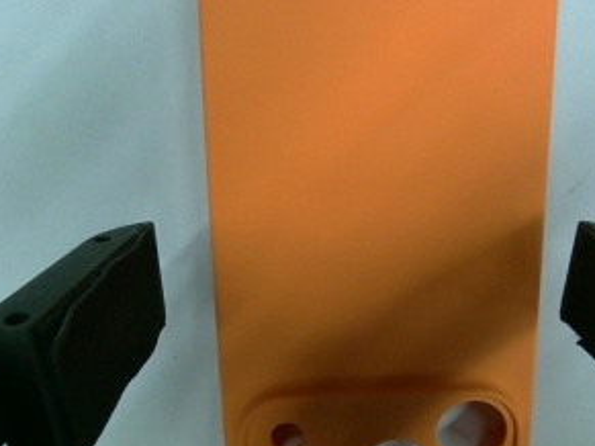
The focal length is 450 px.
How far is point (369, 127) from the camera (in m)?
0.083
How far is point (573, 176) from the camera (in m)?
0.110
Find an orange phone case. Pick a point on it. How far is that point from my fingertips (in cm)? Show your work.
Where the fingertips would meet: at (374, 249), depth ≈ 11.2 cm
Orange phone case: at (377, 201), depth ≈ 8.5 cm
Forward = object depth - fingertip depth = 8.5 - 11.2 = -2.7 cm
Right of the fingertips ≈ -0.2 cm
Down from the fingertips ≈ -1.0 cm
Straight-line distance = √(forward² + right² + down²) = √((-2.7)² + (-0.2)² + (-1.0)²) = 2.9 cm
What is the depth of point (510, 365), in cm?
10.4
